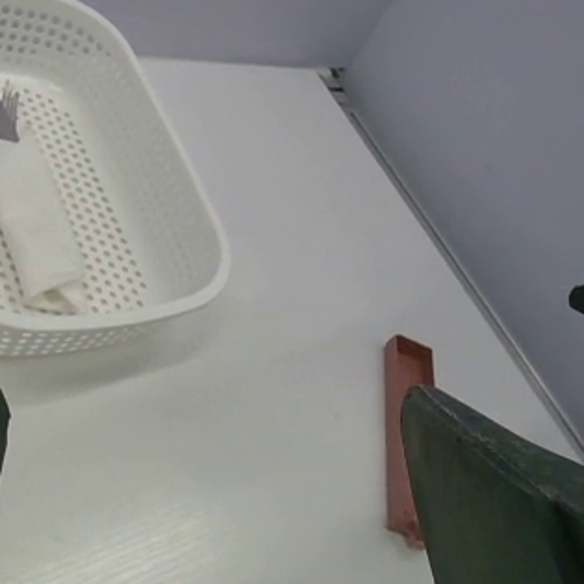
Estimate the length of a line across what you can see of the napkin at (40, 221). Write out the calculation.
Real span ~ 5.3 cm
Edge pixels: (3, 234), (65, 213)
Apparent span = sqrt((65 - 3)**2 + (234 - 213)**2) = 65 px
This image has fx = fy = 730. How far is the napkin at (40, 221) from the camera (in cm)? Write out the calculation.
Depth = focal length * real span / apparent span = 730 * 5.3 / 65 = 59.5 cm
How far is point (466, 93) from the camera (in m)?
0.906
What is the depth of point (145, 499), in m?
0.525
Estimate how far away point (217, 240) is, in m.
0.584
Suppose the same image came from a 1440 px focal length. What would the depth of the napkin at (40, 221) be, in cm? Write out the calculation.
Depth = focal length * real span / apparent span = 1440 * 5.3 / 65 = 117.4 cm
